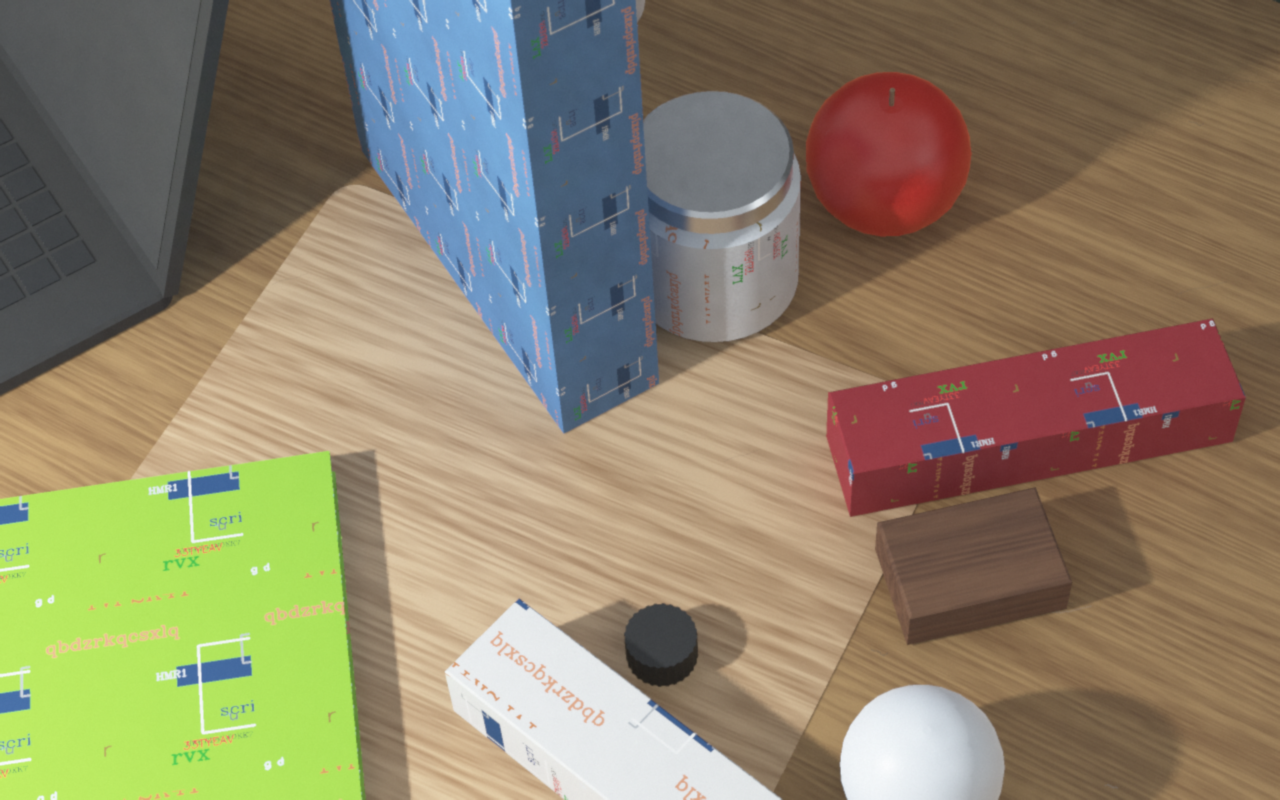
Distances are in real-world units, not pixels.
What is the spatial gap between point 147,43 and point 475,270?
0.183 metres

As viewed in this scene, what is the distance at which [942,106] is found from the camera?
1.149 meters

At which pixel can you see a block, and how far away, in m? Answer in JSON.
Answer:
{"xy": [972, 565], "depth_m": 1.056}

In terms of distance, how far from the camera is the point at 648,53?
49.79 inches

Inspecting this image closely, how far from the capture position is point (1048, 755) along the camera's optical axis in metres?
1.034

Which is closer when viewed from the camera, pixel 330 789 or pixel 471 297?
pixel 330 789

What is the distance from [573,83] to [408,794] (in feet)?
1.028

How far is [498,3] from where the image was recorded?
2.972 ft

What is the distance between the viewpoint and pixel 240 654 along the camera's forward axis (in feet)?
3.461

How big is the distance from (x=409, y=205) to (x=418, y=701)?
26.5cm

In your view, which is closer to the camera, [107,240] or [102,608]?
[102,608]

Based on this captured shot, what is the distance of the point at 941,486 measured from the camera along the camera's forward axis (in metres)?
1.096

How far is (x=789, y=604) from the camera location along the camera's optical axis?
107.9cm

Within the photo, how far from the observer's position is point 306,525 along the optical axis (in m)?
1.090

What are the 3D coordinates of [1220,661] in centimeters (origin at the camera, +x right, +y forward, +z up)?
(25.2, 105.5, -11.4)

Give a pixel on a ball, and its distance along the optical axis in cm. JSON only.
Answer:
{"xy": [922, 749], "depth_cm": 96.6}

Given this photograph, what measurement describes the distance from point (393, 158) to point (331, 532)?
199 millimetres

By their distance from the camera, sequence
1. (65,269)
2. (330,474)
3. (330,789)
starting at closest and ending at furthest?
(330,789), (330,474), (65,269)

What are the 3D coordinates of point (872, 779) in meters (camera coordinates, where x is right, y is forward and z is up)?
(0.093, 0.973, -0.152)
